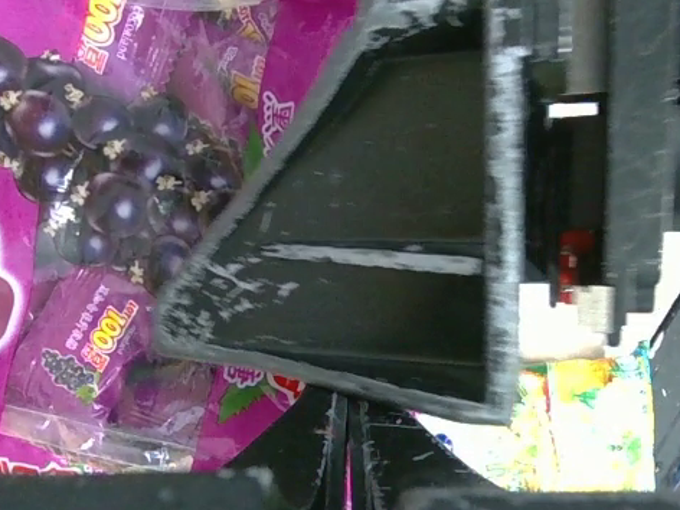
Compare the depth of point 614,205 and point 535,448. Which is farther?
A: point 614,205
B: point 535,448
B
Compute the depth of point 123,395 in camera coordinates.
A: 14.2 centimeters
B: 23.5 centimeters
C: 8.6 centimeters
A
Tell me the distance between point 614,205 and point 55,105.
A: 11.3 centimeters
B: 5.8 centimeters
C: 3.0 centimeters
A
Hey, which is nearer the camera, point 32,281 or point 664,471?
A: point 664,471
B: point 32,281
B
